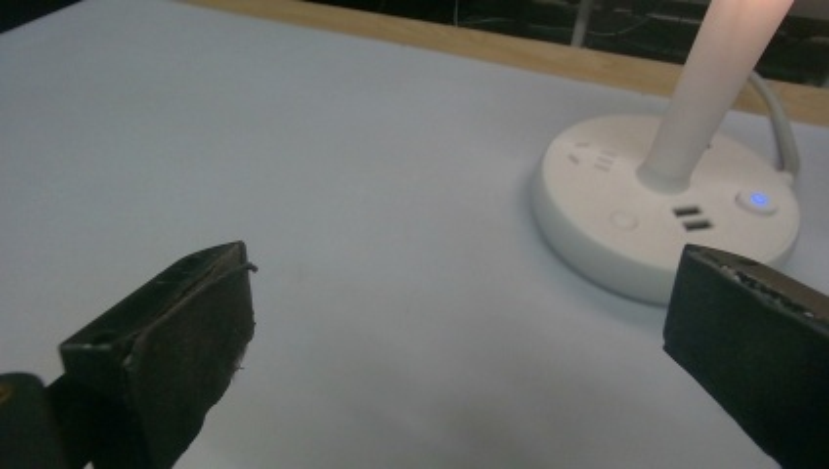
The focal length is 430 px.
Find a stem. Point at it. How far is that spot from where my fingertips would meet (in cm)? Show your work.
Where the fingertips would meet: at (447, 258), depth ≈ 11.2 cm
Stem: at (704, 88), depth ≈ 16.3 cm
Forward = object depth − fingertip depth = 16.3 − 11.2 = 5.1 cm
Right of the fingertips ≈ 10.4 cm
Down from the fingertips ≈ -6.3 cm
Distance = √(forward² + right² + down²) = √(5.1² + 10.4² + (-6.3)²) = 13.2 cm
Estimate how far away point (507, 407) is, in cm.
16.6
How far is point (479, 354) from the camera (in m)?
0.18
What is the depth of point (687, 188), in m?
0.20
